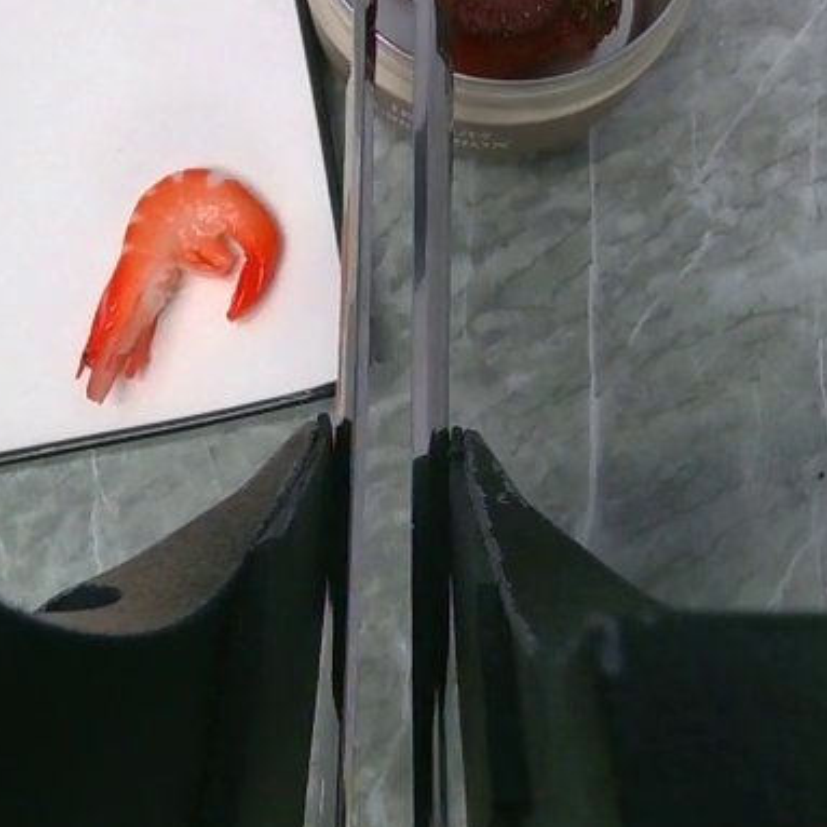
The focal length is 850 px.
(1) How far is it, along the gripper's heading, from the fingertips to the shrimp near <188, 225> (mm)?
Solution: 103
(2) Quick one: lateral offset from the jaws to the shrimp near <188, 225> (mm)? Count right as positive.
Solution: -66
